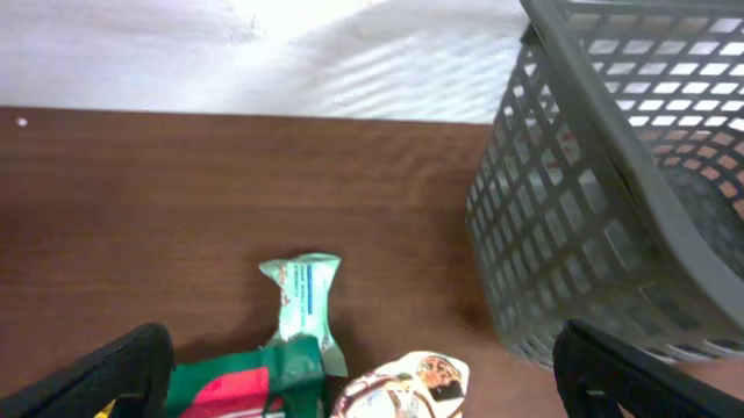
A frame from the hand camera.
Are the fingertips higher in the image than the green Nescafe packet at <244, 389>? Yes
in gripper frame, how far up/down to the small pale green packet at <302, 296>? 15.8 cm down
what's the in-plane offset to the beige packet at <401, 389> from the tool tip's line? 2.3 cm right; 18.9 cm down
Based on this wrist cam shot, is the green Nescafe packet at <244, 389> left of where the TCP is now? Yes
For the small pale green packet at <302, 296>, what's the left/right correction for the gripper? 6.7 cm left
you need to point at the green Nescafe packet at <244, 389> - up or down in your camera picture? Down
